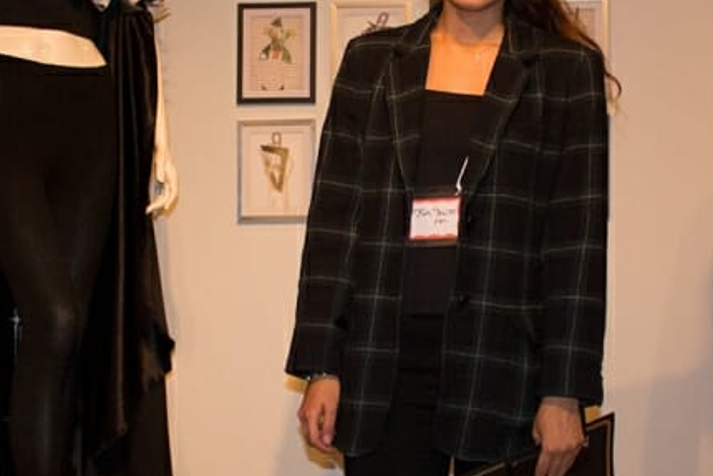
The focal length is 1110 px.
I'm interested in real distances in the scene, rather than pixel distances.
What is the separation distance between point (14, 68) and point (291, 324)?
1.00 meters

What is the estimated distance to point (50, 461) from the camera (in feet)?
7.15

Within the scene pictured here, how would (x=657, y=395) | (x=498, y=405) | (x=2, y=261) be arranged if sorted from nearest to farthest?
(x=498, y=405)
(x=2, y=261)
(x=657, y=395)

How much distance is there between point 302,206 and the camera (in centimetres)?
291

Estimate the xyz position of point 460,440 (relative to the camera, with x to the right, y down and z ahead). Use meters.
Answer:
(0.16, 0.31, 1.68)

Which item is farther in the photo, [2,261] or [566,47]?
[2,261]

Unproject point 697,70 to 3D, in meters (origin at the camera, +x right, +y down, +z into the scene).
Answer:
(0.87, -0.43, 2.80)

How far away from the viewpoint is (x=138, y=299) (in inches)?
100

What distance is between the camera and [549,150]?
5.77 ft

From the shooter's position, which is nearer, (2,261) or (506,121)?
(506,121)

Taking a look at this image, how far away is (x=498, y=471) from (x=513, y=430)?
7cm

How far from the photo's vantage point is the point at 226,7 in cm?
296

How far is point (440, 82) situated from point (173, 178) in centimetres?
90

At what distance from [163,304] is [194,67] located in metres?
0.67

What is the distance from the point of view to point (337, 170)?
1.82 meters

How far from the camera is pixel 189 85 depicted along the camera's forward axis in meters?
2.97

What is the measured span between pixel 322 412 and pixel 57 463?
2.44 ft

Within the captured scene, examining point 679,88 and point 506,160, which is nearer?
point 506,160

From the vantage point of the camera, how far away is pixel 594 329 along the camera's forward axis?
1706mm

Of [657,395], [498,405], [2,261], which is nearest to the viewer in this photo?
[498,405]

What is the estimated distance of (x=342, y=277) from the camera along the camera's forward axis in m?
1.77

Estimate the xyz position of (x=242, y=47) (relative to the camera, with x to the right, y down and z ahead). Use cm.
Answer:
(-30, -50, 294)

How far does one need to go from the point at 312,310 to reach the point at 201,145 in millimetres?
1296
